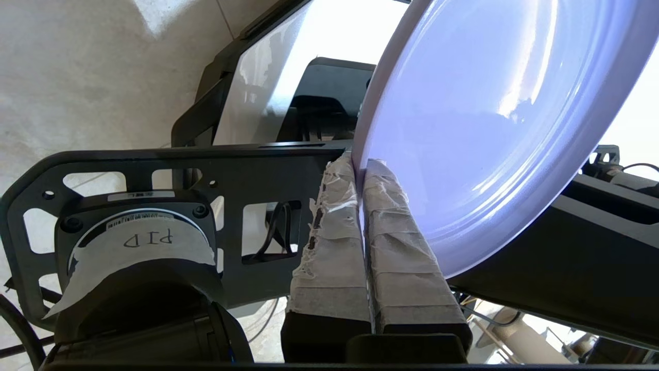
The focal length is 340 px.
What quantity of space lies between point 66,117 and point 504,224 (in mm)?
743

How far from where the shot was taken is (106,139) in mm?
660

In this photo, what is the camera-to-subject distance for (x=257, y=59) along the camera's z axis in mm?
446

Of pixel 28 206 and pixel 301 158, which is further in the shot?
pixel 301 158

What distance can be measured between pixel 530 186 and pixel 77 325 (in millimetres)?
284

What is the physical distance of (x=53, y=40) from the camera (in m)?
0.546

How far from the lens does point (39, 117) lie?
0.605 metres

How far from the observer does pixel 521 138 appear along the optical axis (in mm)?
218

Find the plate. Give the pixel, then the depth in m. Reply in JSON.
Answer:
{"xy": [489, 114], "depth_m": 0.195}

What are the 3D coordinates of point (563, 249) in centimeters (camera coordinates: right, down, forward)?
(18.8, 4.6, 26.8)

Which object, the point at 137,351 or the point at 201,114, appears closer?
the point at 137,351

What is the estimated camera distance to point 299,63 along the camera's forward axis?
47.9 cm

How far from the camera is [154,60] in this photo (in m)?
0.602

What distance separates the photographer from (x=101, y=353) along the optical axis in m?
0.151

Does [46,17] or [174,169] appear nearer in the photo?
[174,169]

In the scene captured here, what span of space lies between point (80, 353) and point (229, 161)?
17.2 centimetres

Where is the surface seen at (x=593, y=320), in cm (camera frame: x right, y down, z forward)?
(20.4, 10.0, 25.8)

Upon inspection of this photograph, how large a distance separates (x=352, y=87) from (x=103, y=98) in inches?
18.42
